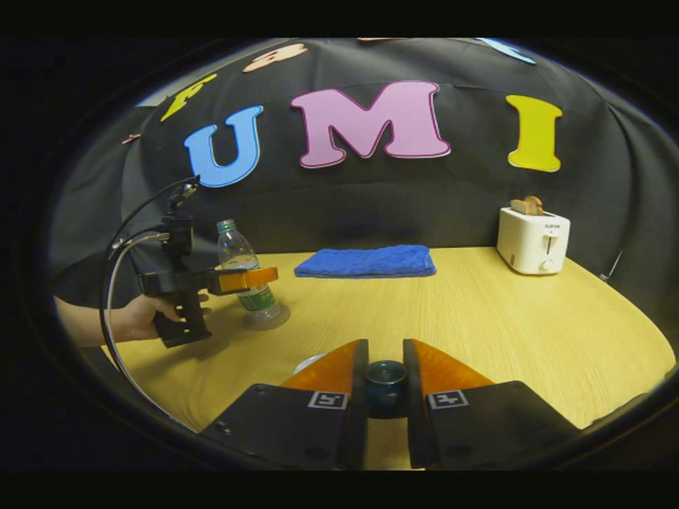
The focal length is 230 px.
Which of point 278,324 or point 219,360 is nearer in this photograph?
point 219,360

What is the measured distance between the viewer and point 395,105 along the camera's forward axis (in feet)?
1.482

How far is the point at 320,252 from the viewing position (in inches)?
27.78

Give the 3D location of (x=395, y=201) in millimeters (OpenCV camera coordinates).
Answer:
(149, -165, 588)

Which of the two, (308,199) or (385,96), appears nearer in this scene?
(385,96)

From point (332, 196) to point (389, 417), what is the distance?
606mm

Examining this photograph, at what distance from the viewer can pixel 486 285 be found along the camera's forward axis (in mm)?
395

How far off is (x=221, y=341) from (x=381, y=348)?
29.5 centimetres

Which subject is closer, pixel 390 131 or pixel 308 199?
pixel 390 131

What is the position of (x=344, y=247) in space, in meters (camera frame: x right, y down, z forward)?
(0.016, -0.026, 0.700)

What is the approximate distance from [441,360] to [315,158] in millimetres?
605

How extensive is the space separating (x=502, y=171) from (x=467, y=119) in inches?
7.47

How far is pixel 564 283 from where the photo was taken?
304 millimetres

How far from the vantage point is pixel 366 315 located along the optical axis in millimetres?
384

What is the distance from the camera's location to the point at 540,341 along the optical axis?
0.654ft

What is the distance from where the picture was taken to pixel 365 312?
1.293 feet

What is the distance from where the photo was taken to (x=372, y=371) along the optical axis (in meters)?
0.102
